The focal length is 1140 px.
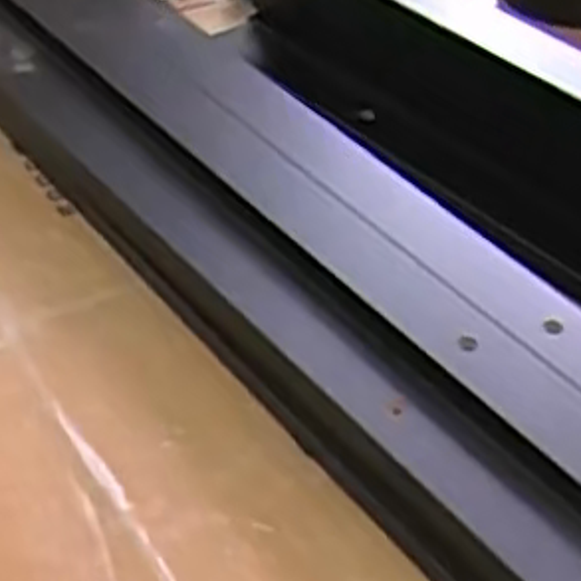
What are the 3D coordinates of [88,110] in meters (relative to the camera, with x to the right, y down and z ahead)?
(-0.105, -0.094, 0.598)

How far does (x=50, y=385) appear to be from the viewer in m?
0.51

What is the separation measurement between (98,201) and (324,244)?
0.434 feet

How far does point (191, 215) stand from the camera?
21.83 inches

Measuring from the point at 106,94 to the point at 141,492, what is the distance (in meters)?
0.23

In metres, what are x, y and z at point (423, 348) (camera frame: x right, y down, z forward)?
(0.056, 0.024, 0.480)

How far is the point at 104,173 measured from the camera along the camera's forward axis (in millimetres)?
580

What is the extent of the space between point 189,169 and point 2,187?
0.12 meters

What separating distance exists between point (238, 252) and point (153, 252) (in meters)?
0.05

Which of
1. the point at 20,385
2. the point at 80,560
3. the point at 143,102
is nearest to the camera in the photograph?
the point at 80,560

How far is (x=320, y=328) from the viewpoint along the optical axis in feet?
1.66

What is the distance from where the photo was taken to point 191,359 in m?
0.53

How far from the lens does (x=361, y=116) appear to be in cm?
64.3

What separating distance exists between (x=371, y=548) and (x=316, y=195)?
0.17m

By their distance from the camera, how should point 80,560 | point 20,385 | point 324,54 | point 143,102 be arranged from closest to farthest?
point 80,560 → point 20,385 → point 143,102 → point 324,54

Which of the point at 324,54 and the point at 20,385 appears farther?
the point at 324,54

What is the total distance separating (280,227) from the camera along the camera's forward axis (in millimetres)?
531

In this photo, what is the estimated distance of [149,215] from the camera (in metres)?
0.56

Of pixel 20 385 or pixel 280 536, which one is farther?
pixel 20 385

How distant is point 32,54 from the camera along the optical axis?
0.63 meters

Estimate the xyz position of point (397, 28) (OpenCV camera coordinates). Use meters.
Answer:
(0.057, -0.141, 0.606)

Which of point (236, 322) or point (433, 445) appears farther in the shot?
point (236, 322)

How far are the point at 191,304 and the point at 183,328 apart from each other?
0.01 metres
